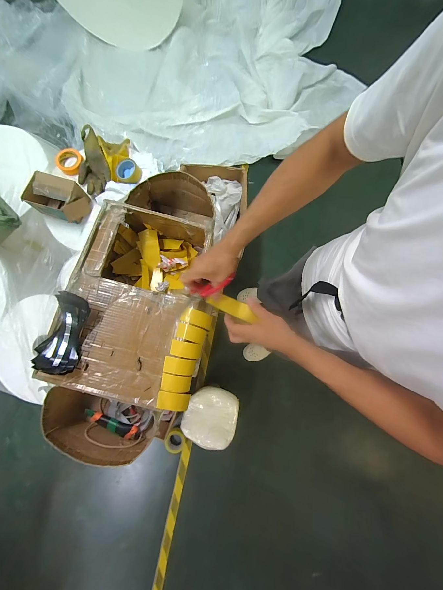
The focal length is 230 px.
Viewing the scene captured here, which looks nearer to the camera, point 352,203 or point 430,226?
point 430,226

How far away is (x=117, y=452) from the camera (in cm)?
55.9

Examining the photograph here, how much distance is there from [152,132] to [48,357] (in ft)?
5.298

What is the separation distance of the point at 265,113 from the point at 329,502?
2.476 m

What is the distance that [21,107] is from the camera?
4.538ft

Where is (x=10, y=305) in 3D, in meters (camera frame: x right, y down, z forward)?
(-0.793, 0.038, 0.865)

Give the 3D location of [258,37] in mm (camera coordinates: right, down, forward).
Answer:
(260, -1818, 1586)

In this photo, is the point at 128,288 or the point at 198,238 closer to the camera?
the point at 128,288

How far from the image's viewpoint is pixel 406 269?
0.232 metres

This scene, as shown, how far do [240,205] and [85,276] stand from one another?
0.995m

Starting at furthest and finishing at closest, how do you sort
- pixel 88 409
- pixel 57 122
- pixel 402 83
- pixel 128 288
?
pixel 57 122 > pixel 88 409 > pixel 128 288 > pixel 402 83

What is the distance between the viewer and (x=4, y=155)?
3.200ft

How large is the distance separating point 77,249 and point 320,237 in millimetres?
1271

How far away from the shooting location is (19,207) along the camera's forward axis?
943 mm

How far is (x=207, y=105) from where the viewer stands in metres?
1.559

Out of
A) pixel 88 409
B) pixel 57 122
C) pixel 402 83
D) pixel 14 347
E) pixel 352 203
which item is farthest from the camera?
pixel 57 122

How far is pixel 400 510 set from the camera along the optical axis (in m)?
1.406

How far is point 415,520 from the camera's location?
4.515 feet

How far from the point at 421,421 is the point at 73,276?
0.726 m

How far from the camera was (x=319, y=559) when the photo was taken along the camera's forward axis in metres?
1.248

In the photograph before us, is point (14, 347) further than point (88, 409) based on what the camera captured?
Yes

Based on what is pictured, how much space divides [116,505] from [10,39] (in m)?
3.226

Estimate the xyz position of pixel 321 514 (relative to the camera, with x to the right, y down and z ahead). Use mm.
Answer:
(584, 1277, 1363)
